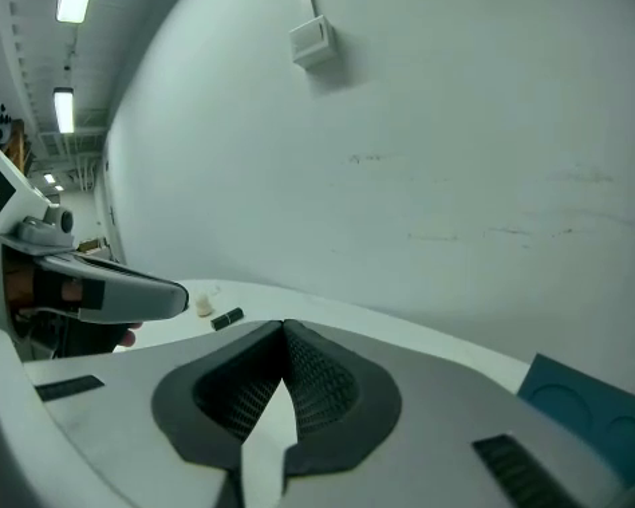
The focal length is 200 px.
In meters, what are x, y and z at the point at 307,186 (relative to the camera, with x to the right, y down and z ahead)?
(-0.020, -0.146, 0.426)

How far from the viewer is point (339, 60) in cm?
29.4

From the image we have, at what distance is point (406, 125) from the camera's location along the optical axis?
297 millimetres

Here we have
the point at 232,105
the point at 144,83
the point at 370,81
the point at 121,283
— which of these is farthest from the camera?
the point at 144,83

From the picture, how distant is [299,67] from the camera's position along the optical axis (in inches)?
12.91

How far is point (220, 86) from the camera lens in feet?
1.40

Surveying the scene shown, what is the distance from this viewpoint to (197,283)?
0.59 meters

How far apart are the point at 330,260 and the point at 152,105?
1.10m

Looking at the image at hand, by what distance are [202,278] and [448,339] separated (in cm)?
85.9

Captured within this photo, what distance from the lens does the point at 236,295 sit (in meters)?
0.53

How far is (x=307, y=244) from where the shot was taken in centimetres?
47.7

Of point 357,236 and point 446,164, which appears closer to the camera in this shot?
point 446,164

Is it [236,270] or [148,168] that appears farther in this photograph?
[148,168]

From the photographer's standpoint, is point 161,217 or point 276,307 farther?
point 161,217

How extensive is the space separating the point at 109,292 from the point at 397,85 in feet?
1.50

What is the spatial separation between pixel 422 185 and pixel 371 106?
0.17 m

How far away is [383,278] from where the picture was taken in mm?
410

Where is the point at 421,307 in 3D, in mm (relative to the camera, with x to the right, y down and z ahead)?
(204, 107, 386)

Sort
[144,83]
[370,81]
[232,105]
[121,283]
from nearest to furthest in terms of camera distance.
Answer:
[121,283], [370,81], [232,105], [144,83]

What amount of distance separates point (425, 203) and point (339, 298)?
27.5cm

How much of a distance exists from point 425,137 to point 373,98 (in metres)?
0.12

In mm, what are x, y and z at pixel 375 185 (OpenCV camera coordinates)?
(110, -124, 360)

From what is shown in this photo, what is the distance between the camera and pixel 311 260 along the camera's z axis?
1.594 ft
